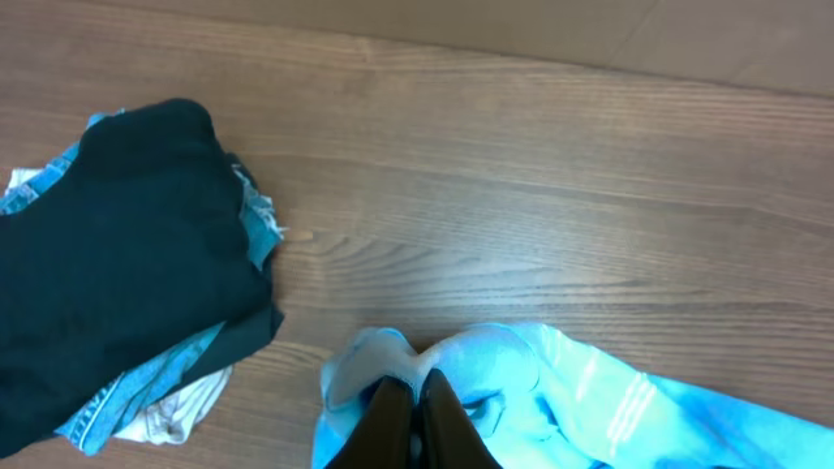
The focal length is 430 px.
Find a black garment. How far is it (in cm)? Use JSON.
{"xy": [128, 271], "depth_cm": 28.3}
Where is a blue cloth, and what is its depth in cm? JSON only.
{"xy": [568, 411], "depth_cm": 41.6}
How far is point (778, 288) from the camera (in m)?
0.463
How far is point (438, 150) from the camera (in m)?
0.494
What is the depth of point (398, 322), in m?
0.454
